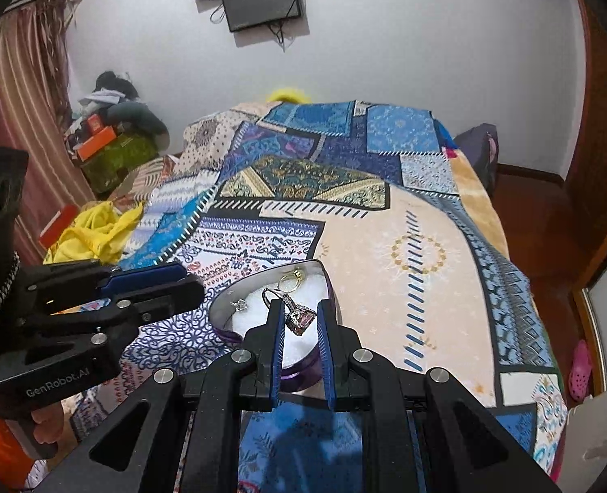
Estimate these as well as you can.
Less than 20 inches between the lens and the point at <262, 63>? No.
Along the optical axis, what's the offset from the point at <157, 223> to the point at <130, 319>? Around -17.0 inches.
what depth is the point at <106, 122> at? Around 42.2 inches.
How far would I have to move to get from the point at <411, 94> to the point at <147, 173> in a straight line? Around 56.7 inches.
